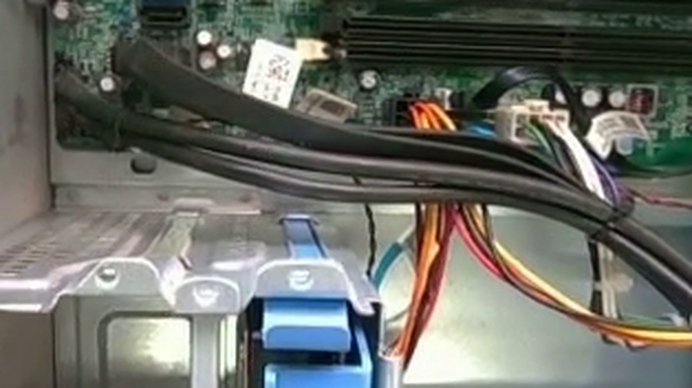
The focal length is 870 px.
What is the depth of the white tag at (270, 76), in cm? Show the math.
Physical size ≈ 1.5 cm
Edge pixels: (264, 100), (279, 45)
Size in the image = sqrt((279 - 264)^2 + (100 - 45)^2) = 57 px
Depth = focal length * physical size / size in the image = 870 * 1.5 / 57 = 22.9 cm
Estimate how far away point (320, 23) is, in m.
0.278
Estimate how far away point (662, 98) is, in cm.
30.3
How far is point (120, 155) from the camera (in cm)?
30.1
